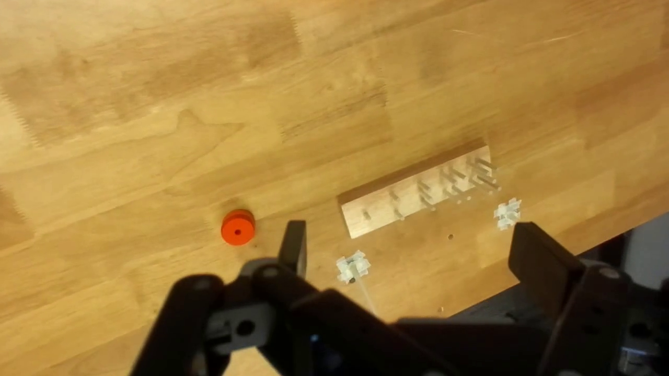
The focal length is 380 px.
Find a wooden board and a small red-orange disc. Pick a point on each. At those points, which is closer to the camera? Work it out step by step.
Wooden board: at (379, 202), depth ≈ 48.8 cm
Small red-orange disc: at (238, 227), depth ≈ 43.1 cm
Compare the depths: 43.1 < 48.8
Answer: small red-orange disc
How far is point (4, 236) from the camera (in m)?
0.379
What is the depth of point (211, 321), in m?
0.098
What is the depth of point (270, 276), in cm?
11.2
